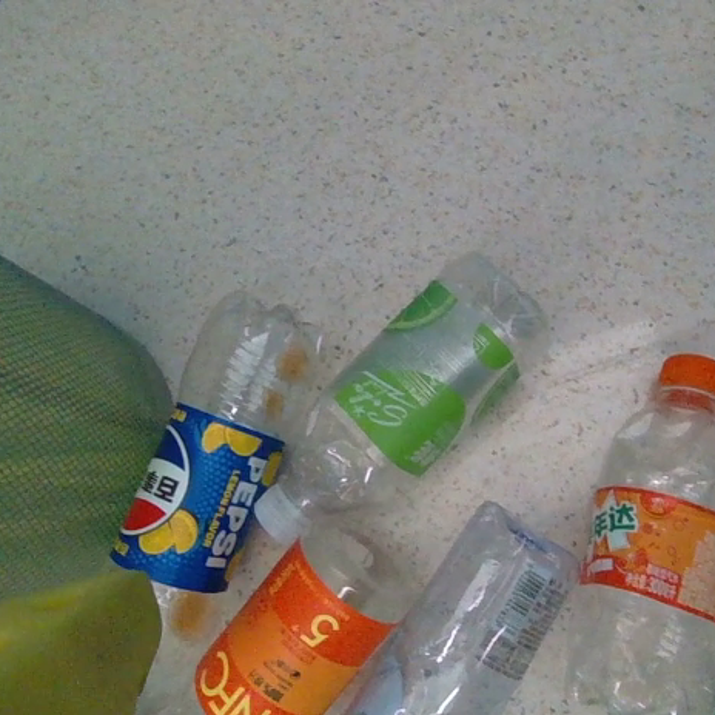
> To move the Pepsi bottle near <211, 463> farther from the frame's centre, would a left or right pan of the camera help?
right
> If the robot exchanged the positions of the Pepsi bottle near <211, 463> and the green-labelled bottle near <419, 386>, would the Pepsi bottle near <211, 463> appear on the left or right of the green-labelled bottle near <419, 386>?
right
> Would moving the orange NFC bottle near <281, 655> rightward in the camera view bring it horizontally closer to the orange-capped bottle near <661, 540>?
yes
> If you traced a finger across the picture starting from its left side, would it hit the green-labelled bottle near <419, 386> after the orange-capped bottle near <661, 540>?
no
